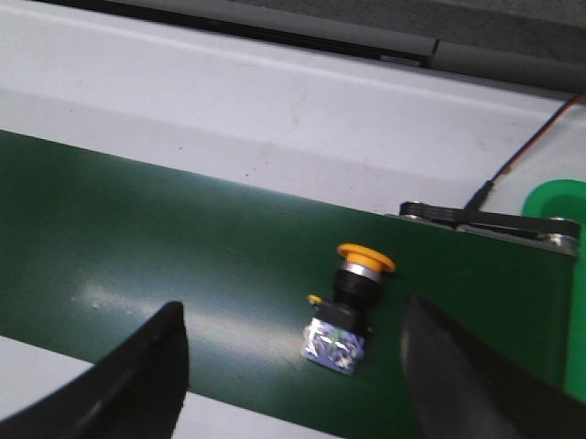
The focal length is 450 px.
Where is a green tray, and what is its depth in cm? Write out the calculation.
Location: (108, 237)
Opposite edges: (248, 408), (294, 196)
Size in the image = √((294 - 248)² + (408 - 196)²) = 217 px
Actual size ≈ 14.2 cm
Distance = focal length × actual size / size in the image = 450 × 14.2 / 217 = 29.4 cm
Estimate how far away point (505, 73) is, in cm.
42.3
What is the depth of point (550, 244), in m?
0.300
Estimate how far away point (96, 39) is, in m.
0.484
